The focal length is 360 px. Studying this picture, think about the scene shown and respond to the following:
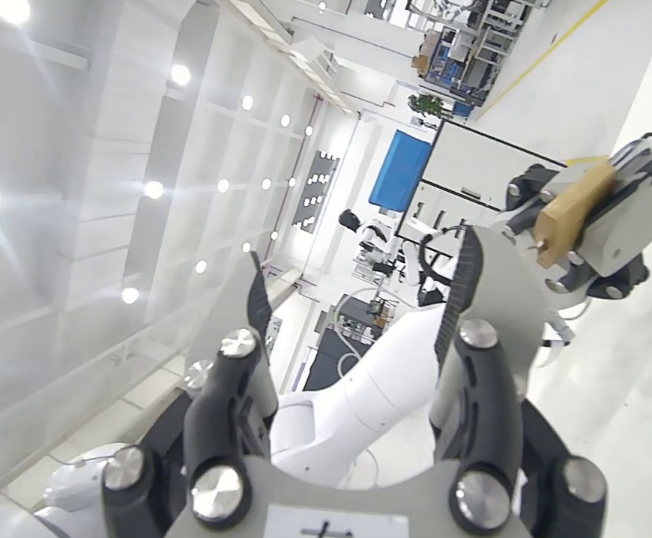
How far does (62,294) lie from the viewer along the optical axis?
13.558 feet

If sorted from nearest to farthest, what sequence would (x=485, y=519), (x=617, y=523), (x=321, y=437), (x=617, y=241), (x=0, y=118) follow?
(x=485, y=519)
(x=617, y=241)
(x=617, y=523)
(x=321, y=437)
(x=0, y=118)

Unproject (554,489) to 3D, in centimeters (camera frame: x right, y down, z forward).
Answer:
(5.0, 4.8, 7.5)

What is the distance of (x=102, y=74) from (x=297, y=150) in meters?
4.521

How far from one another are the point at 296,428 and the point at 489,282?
1.585 feet

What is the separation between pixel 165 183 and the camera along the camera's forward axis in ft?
16.190

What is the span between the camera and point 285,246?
797.2cm

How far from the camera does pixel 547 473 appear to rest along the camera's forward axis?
0.079 meters

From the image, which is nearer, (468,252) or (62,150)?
(468,252)

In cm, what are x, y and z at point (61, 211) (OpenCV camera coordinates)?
(-283.7, -61.7, 380.5)

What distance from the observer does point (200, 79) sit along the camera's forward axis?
4666mm

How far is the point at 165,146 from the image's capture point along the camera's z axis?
4.732 metres

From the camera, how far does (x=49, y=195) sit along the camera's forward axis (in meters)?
3.628

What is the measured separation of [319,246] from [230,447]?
7555mm

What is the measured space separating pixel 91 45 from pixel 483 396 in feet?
14.889

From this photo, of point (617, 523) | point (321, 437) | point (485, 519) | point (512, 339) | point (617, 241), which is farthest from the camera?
point (321, 437)

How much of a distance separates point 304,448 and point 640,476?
367 millimetres

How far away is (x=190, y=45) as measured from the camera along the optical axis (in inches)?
175.46

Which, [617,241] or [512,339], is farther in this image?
[617,241]

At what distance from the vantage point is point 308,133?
7.492 meters

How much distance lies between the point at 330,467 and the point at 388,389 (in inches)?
5.91

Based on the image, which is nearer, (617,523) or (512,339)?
(512,339)

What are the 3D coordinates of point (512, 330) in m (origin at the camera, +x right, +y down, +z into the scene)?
(0.051, 0.017, 0.097)
